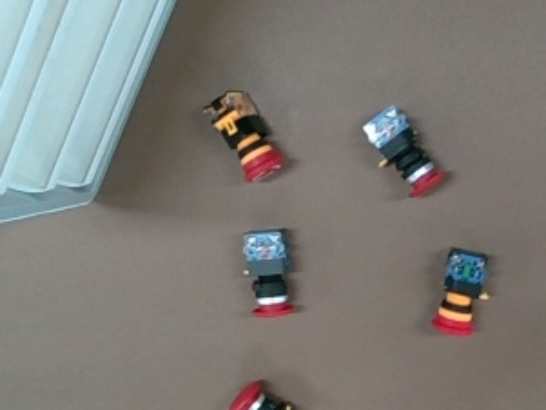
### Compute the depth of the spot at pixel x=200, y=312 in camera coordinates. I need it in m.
Maybe 0.682 m.

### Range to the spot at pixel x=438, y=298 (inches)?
It's roughly 25.1 in from the lens.

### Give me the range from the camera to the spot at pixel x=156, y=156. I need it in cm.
About 67.3 cm.

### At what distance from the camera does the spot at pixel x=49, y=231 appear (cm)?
It's roughly 70.1 cm from the lens.

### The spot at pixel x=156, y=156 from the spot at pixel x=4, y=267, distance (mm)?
My estimate is 184 mm.

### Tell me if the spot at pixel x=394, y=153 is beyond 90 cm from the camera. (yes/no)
no

